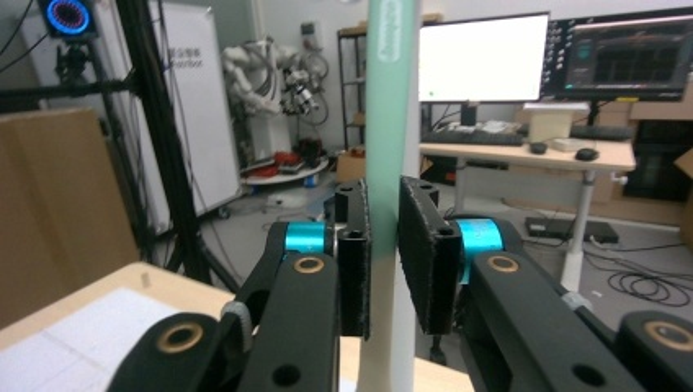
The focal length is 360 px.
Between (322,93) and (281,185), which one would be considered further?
(322,93)

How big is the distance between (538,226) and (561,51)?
96.7cm

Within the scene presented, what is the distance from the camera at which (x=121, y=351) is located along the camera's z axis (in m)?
0.520

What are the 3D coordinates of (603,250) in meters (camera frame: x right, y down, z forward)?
(1.328, 0.285, 1.815)

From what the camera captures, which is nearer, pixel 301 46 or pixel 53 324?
pixel 53 324

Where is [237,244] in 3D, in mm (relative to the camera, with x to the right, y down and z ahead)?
(-674, 305, 2215)

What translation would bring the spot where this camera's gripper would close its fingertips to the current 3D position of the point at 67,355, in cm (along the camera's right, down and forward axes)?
(-42.1, 23.1, 41.0)

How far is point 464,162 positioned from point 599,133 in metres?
0.594

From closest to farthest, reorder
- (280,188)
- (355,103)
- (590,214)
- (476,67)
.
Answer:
(476,67) < (590,214) < (280,188) < (355,103)

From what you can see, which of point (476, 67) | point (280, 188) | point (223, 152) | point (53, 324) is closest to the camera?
point (53, 324)

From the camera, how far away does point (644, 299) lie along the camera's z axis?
1457mm

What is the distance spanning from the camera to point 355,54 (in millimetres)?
3158

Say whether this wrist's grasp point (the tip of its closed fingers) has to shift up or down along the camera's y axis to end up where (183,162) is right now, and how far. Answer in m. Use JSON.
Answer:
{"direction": "up", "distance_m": 0.135}

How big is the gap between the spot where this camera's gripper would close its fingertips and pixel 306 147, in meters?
3.315

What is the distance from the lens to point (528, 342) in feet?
0.158

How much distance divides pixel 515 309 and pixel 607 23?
6.107 ft

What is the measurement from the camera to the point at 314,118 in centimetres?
354.1

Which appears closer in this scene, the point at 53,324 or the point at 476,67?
the point at 53,324

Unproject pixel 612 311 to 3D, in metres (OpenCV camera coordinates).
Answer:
(1.067, 0.465, 1.413)

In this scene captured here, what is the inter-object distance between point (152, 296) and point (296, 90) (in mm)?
2715

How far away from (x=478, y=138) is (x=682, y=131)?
129.8cm

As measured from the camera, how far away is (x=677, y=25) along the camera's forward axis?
133.5cm

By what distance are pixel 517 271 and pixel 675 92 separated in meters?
1.880

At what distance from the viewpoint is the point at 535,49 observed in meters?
1.470

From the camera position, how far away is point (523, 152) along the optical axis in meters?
1.305

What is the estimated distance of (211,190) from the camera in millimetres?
2516

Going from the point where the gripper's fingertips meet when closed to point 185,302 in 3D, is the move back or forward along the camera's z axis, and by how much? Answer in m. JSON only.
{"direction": "forward", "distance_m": 0.509}
